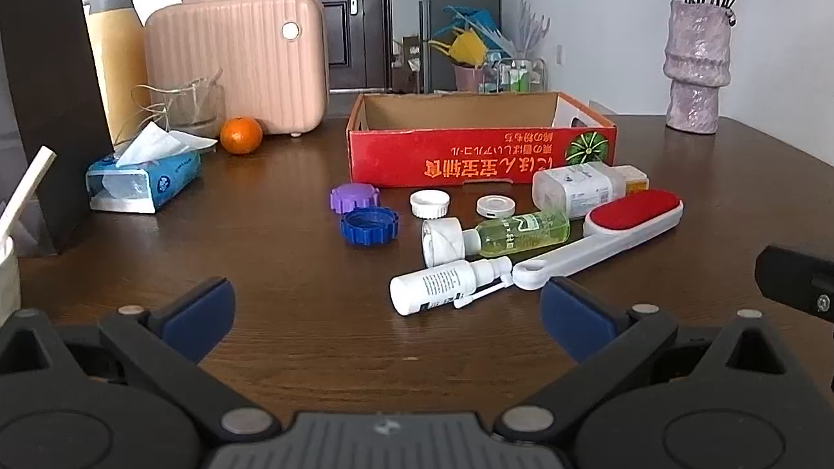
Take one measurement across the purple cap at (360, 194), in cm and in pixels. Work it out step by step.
True size ≈ 5.3 cm
Edge pixels: (330, 202), (378, 190)
Apparent size = √((378 - 330)² + (202 - 190)²) = 49 px
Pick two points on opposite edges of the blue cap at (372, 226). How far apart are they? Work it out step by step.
True size ≈ 5.3 cm
Edge pixels: (340, 226), (398, 226)
Apparent size = 398 - 340 = 58 px
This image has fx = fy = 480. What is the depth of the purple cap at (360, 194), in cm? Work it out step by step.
Depth = focal length · true size / apparent size = 480 · 5.3 / 49 = 51.9 cm
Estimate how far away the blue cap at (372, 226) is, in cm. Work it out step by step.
Depth = focal length · true size / apparent size = 480 · 5.3 / 58 = 43.9 cm
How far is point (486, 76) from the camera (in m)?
2.59
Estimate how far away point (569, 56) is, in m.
1.98
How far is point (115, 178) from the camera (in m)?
0.50
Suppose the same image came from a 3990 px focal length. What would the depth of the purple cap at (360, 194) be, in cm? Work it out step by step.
Depth = focal length · true size / apparent size = 3990 · 5.3 / 49 = 431.6 cm
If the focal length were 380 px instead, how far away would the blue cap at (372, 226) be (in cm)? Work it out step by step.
Depth = focal length · true size / apparent size = 380 · 5.3 / 58 = 34.7 cm
